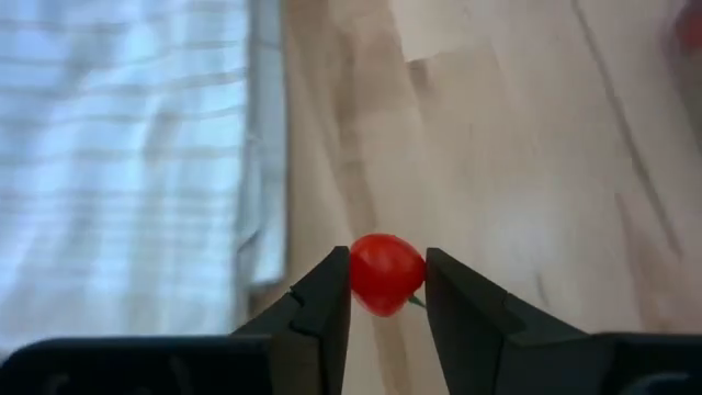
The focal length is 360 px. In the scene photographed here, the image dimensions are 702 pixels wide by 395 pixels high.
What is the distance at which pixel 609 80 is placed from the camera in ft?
0.534

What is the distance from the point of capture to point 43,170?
20.0 cm

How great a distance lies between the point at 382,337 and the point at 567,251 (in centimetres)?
9.0

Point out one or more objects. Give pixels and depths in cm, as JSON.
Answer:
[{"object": "small red fruit", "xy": [383, 272], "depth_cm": 9.7}]

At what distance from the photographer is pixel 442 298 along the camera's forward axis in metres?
0.085

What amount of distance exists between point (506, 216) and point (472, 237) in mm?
18

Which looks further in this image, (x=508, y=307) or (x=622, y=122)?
(x=622, y=122)

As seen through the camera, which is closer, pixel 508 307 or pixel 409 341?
pixel 508 307

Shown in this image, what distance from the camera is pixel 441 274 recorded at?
0.086m

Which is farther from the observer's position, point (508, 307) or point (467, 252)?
point (467, 252)

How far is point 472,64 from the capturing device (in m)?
0.179

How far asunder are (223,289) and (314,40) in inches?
5.68

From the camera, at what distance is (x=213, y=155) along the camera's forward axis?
0.575ft

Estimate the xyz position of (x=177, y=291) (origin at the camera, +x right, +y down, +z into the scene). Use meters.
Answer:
(-0.085, 0.043, 0.169)

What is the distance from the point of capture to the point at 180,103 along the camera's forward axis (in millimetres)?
187

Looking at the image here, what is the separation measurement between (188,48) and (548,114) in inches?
7.26

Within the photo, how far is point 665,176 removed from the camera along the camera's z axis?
0.491 ft

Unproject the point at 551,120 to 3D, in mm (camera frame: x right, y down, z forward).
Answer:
(92, -38, 165)
